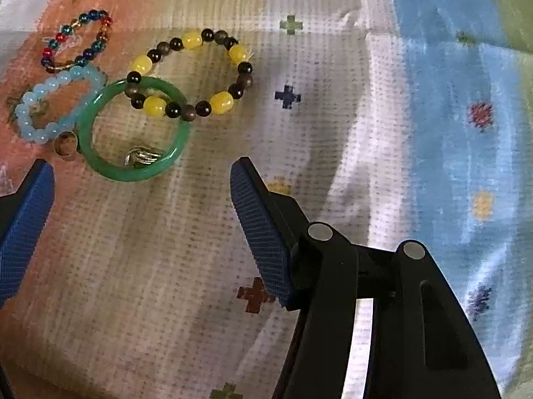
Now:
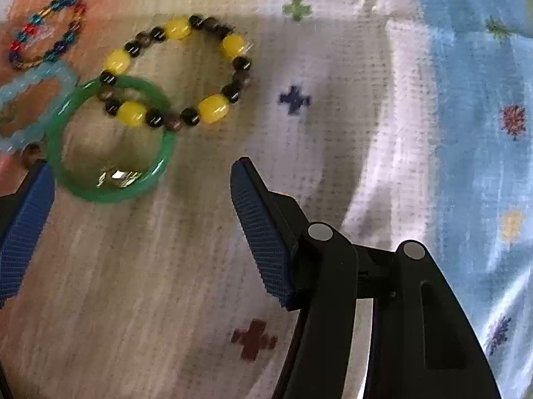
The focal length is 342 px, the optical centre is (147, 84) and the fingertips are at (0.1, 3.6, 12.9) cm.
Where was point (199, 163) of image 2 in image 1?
[208, 147]
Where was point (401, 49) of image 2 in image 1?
[378, 57]
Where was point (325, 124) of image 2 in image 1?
[312, 115]
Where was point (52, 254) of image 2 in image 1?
[79, 226]
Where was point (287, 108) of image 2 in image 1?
[282, 103]
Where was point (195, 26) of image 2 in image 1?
[207, 38]
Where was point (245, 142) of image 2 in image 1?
[247, 130]
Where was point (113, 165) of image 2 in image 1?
[137, 148]
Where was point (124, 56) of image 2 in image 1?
[146, 61]
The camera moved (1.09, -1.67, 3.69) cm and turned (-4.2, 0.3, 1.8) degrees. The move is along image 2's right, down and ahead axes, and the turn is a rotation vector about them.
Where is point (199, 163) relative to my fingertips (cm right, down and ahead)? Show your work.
Match in image 1: (208, 147)
Lens distortion: small
Without the rotation = (208, 147) rotated by (4.2, -0.3, -1.8) degrees = (207, 119)
Disparity in y = 119 - 163 = -44 px
Pixels from centre = 119 - 84 = 35 px
Depth = (focal length * move down - pixels from centre * move ahead) / disparity = (342 * (-1.67) - 35 * 3.69) / (-44) = (-571.14 - 129.15) / (-44) = -700.29 / (-44) = 15.9 cm
Right of the camera = (x - centre x) * depth / focal length = (199 - 147) * 15.9 / 342 = 2.4 cm
Down from the camera = (y - centre y) * depth / focal length = (163 - 84) * 15.9 / 342 = 3.7 cm
Offset = (right, down, depth) - fingertips = (2.4, 3.7, 15.9) - (0.1, 3.6, 12.9) = (2.3, 0.1, 3.0) cm
If I closed now, would that point be between the fingertips? no
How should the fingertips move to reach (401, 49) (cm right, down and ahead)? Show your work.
Match in image 1: (378, 57)
Lens distortion: too large to triangulate
Depth ~ 14.6 cm
Right of the camera ~ 13.7 cm
Down from the camera ~ -1.9 cm
Offset = (right, down, depth) - fingertips = (13.7, -1.9, 14.6) - (0.1, 3.6, 12.9) = (13.6, -5.5, 1.7) cm
If I closed now, would that point be between the fingertips? no
